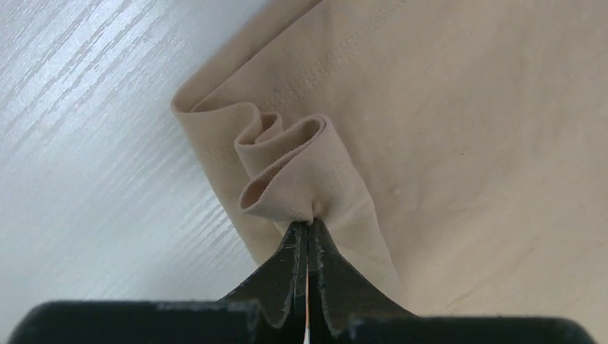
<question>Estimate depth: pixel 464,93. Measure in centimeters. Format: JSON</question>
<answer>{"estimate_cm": 18.0}</answer>
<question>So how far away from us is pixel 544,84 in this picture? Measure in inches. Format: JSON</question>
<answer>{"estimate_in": 7.4}</answer>
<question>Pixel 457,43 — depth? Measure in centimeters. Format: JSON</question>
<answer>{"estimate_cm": 17.0}</answer>
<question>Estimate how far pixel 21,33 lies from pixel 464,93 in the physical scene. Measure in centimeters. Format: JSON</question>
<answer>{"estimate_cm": 17.1}</answer>
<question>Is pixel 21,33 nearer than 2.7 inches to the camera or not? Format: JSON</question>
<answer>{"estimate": false}</answer>
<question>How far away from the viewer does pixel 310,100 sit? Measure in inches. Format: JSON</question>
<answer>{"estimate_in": 6.5}</answer>
